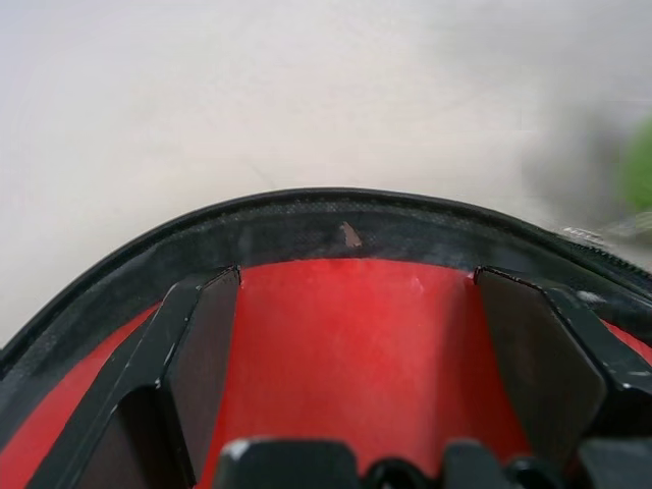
What distance separates pixel column 332, row 290 from the camera? Answer in a sentence.
The depth is 10.5 cm.
Which of these two is further from the camera: pixel column 507, row 181, pixel column 580, row 263? Answer in a sentence.
That's pixel column 507, row 181.
What is the depth value of pixel column 386, row 253? Tell me briefly.
Roughly 11.4 cm.
